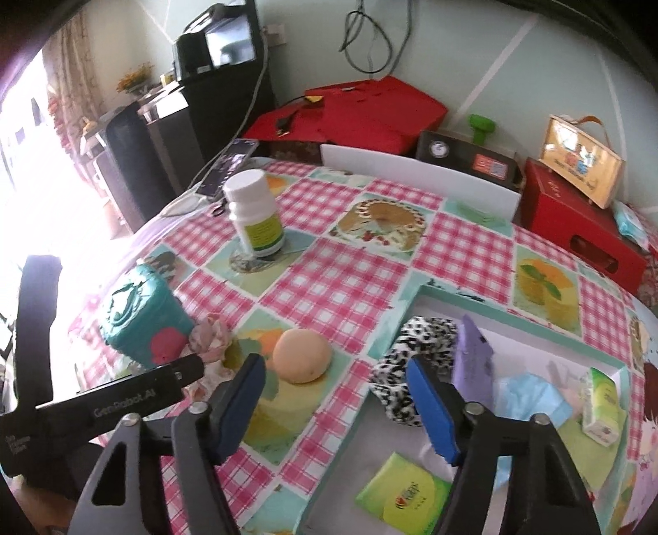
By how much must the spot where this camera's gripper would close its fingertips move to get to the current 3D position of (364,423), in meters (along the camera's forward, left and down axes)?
(0.046, -0.022, 0.066)

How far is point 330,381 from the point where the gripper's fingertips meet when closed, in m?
0.087

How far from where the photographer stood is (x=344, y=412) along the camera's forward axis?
0.187m

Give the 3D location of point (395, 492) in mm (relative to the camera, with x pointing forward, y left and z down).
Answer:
(122, -40, 132)

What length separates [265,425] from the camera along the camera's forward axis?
0.186 meters

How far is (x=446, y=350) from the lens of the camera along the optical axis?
178 millimetres

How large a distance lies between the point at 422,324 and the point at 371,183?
11.83 inches

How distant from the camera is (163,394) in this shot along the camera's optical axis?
98 millimetres

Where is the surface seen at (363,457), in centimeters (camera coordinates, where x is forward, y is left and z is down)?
(16.0, -2.2, 12.7)

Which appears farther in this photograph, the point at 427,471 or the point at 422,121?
the point at 422,121

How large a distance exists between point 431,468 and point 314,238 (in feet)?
0.956

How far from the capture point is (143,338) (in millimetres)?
172

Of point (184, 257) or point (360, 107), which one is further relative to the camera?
point (360, 107)

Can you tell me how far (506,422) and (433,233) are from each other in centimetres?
28.8

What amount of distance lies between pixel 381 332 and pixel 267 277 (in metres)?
0.147

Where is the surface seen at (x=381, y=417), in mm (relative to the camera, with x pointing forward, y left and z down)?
(179, -37, 100)

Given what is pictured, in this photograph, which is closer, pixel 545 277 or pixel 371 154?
pixel 545 277

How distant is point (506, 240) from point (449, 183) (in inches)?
6.02

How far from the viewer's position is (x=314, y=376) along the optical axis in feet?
0.670

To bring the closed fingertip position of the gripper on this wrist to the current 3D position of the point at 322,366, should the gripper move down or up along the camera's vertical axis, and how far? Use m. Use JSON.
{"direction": "down", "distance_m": 0.028}

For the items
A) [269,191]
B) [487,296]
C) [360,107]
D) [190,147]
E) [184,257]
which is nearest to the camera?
[487,296]

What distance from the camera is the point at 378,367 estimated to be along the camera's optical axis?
167mm

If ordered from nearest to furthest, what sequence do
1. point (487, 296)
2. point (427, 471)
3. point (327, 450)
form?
point (427, 471) → point (327, 450) → point (487, 296)

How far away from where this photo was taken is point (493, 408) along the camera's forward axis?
0.153 meters

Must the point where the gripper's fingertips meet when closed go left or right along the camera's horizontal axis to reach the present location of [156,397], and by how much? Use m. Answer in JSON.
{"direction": "left", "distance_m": 0.090}

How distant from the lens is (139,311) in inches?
6.52

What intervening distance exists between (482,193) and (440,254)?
18.8 cm
